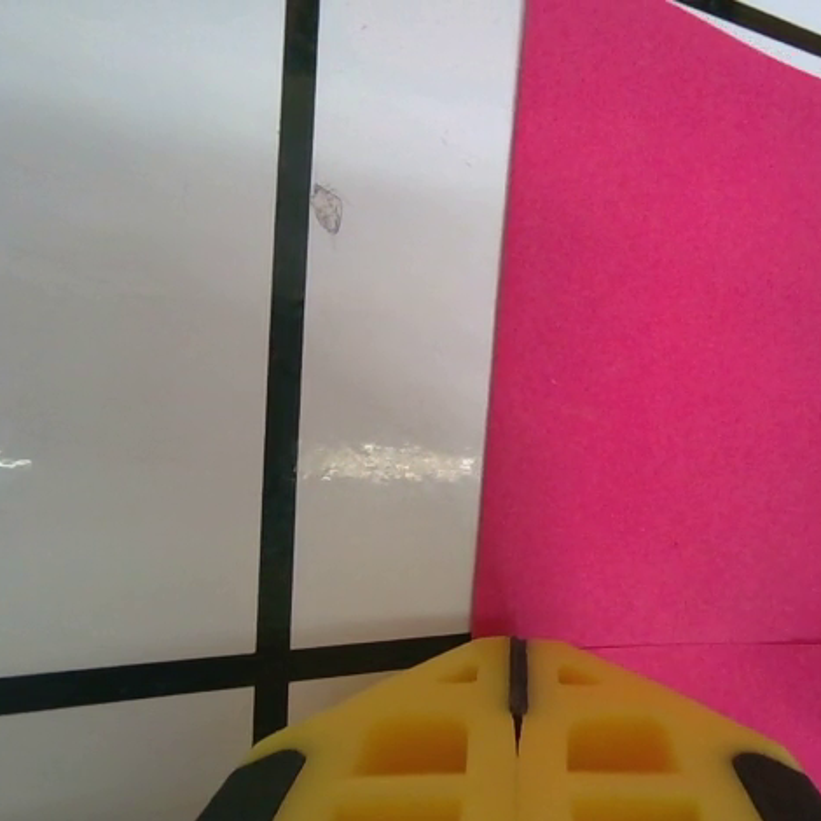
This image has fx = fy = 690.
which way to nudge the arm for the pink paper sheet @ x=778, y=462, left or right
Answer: right
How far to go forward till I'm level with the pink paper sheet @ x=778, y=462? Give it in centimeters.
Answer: about 3.3 cm
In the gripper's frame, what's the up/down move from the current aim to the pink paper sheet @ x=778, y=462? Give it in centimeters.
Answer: up: 1.5 cm
